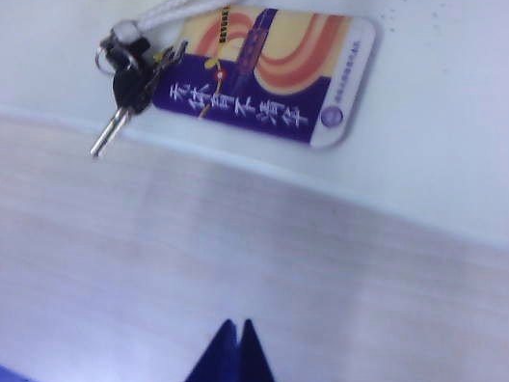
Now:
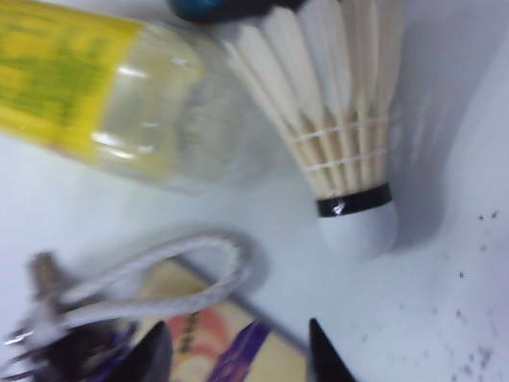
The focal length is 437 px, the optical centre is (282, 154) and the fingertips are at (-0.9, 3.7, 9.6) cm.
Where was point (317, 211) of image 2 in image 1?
out of view
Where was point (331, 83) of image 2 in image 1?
out of view
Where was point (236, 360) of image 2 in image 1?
[259, 30]
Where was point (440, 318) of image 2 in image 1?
out of view
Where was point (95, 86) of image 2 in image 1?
out of view
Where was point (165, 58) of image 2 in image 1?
out of view
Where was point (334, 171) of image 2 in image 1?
out of view
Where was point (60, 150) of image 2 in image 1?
out of view
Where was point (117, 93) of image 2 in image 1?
out of view
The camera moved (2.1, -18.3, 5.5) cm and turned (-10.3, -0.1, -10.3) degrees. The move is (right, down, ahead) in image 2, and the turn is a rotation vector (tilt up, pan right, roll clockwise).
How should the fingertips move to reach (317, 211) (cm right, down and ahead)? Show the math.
Match in image 1: out of view, so can't triangulate
Depth by eye ≈ 15.4 cm
Right of the camera = (x - centre x) · depth / focal length = (317 - 282) · 15.4 / 437 = 1.2 cm
Down from the camera = (y - centre y) · depth / focal length = (211 - 154) · 15.4 / 437 = 2.0 cm
Offset = (right, down, depth) - fingertips = (1.2, 2.0, 15.4) - (-0.9, 3.7, 9.6) = (2.1, -1.7, 5.8) cm
Would closing now pinch that exact spot? no
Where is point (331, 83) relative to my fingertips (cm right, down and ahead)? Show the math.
Match in image 1: out of view, so can't triangulate
Depth by eye ≈ 13.5 cm
Right of the camera = (x - centre x) · depth / focal length = (331 - 282) · 13.5 / 437 = 1.5 cm
Down from the camera = (y - centre y) · depth / focal length = (83 - 154) · 13.5 / 437 = -2.2 cm
Offset = (right, down, depth) - fingertips = (1.5, -2.2, 13.5) - (-0.9, 3.7, 9.6) = (2.4, -5.9, 3.9) cm
Would closing now pinch that exact spot? no
